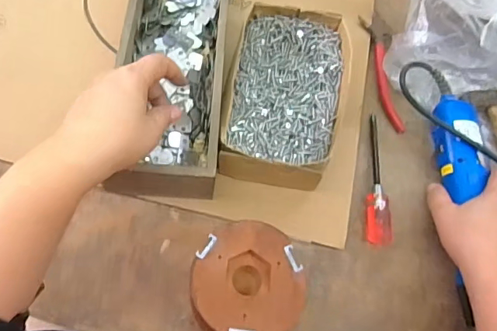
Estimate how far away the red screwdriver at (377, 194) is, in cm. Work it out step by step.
Edges: (375, 116), (374, 245)
Actual size parallel to the image plane ≈ 12.6 cm
Size in pixels = √((375 - 374)² + (245 - 116)²) = 129 px
Focal length ≈ 450 px
Distance from the camera = focal length · actual size / size in pixels = 450 · 12.6 / 129 = 44.0 cm
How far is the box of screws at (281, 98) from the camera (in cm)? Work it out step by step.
Edges: (295, 10), (270, 185)
Actual size parallel to the image plane ≈ 17.5 cm
Size in pixels = √((295 - 270)² + (185 - 10)²) = 177 px
Distance from the camera = focal length · actual size / size in pixels = 450 · 17.5 / 177 = 44.5 cm
